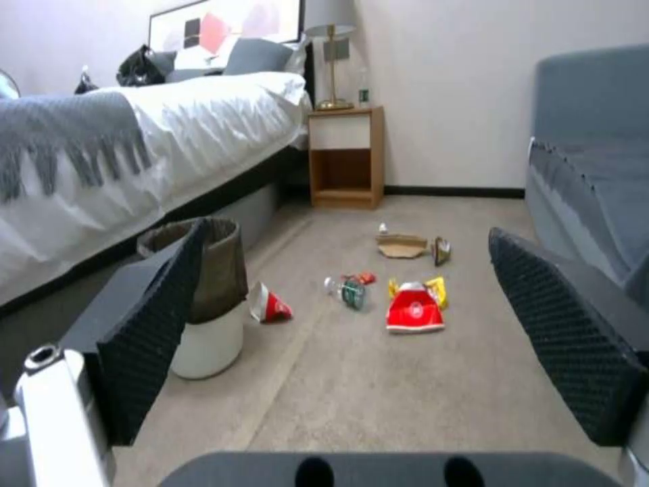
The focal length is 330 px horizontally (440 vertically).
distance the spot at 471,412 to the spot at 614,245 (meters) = 0.348
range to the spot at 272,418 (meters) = 0.681
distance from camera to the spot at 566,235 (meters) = 0.902
